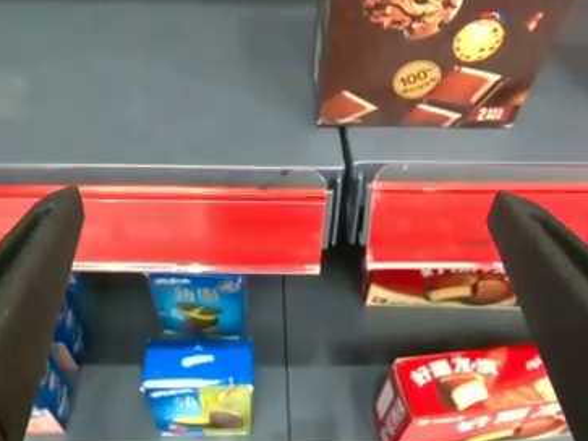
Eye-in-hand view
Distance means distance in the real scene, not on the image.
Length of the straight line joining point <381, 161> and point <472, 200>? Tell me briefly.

roughly 0.042 metres

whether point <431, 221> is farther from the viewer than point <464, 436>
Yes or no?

No.

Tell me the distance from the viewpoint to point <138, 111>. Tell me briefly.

Its depth is about 0.252 metres.

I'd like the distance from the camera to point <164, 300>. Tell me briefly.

Roughly 0.559 metres from the viewpoint.

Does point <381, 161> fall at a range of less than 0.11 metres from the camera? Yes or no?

No.

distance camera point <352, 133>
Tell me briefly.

Roughly 0.245 metres.

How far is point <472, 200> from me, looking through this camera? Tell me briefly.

0.233 metres.

